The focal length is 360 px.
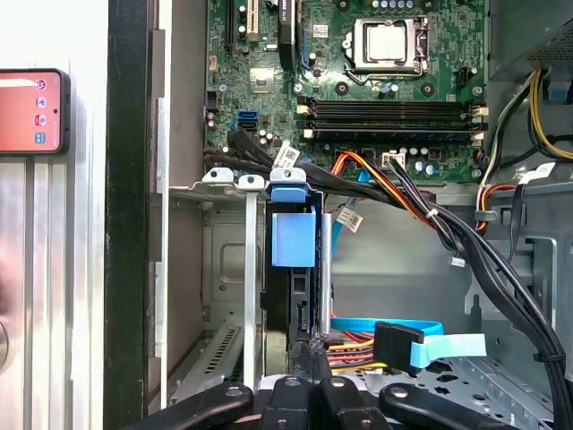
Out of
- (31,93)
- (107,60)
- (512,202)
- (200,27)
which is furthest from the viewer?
(31,93)

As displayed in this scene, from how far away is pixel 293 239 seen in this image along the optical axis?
0.172 metres

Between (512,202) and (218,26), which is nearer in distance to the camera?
(512,202)

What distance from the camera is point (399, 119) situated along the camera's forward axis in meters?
0.304

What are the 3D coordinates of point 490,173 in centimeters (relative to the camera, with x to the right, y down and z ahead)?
(17.3, -3.9, 29.8)

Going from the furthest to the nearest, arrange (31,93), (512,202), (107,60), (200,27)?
(31,93), (200,27), (512,202), (107,60)

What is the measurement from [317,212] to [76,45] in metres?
0.309

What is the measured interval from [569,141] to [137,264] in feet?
1.210

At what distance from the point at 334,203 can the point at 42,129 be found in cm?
27.5

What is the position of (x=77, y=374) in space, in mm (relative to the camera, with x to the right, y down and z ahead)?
(-202, 150, 338)

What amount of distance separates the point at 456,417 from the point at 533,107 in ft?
0.931

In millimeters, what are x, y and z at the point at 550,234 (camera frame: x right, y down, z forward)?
(170, 10, 226)

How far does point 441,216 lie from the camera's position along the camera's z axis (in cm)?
25.7

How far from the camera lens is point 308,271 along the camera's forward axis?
0.581 feet

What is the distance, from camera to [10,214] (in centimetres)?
33.7

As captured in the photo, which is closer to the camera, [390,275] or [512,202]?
[512,202]

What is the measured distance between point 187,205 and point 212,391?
0.189 metres

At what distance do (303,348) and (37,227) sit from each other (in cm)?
30.4

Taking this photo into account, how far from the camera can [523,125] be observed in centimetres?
31.4

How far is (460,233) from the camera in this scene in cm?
24.8

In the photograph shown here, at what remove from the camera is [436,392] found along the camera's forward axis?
0.772 feet

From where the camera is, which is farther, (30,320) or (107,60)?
(30,320)

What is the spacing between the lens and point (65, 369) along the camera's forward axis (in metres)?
0.338
